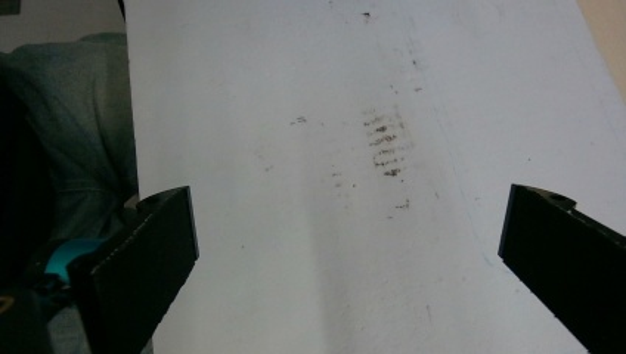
depth of pixel x=337, y=162 relative to pixel x=520, y=217, how much more
A: 5 inches
B: 9 inches
B: 9 inches
Compute the depth of pixel x=319, y=140 in camera coordinates.
A: 12 inches
B: 25 inches
A: 12 inches
Distance of pixel x=400, y=53 from the lens?
A: 8 inches
B: 13 inches
B: 13 inches
